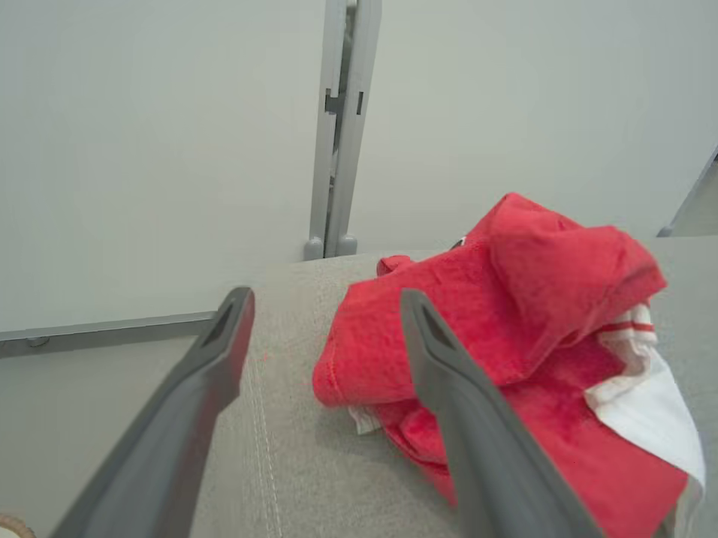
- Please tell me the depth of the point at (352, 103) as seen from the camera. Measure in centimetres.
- approx. 60.2cm
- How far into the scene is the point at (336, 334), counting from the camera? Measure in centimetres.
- approx. 22.2cm
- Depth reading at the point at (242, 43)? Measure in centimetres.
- approx. 49.5cm
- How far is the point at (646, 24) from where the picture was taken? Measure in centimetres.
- approx. 70.4cm
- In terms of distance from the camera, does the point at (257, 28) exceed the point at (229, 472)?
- yes
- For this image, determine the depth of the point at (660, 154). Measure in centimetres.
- approx. 90.1cm
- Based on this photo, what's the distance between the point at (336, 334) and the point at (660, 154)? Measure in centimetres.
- approx. 102.2cm
